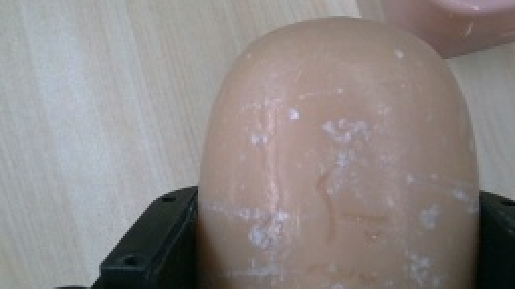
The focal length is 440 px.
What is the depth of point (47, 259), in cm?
16.3
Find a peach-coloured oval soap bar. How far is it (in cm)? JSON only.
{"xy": [338, 231], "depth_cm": 7.1}
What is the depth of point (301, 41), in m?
0.078
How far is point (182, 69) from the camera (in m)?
0.171
